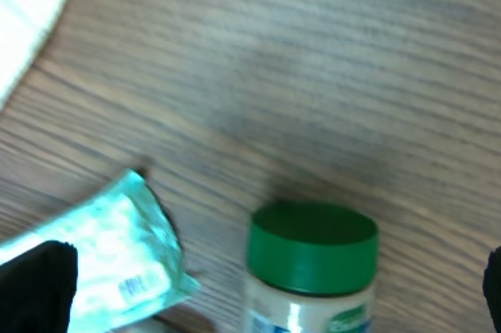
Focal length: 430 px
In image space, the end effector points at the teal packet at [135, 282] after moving down.
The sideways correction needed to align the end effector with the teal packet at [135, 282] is 8 cm left.
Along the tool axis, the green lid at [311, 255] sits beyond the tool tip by 7 cm.
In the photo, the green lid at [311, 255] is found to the right of the gripper.
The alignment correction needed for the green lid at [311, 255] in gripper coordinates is 1 cm right and 7 cm down.
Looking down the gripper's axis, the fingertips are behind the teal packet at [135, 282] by 10 cm.
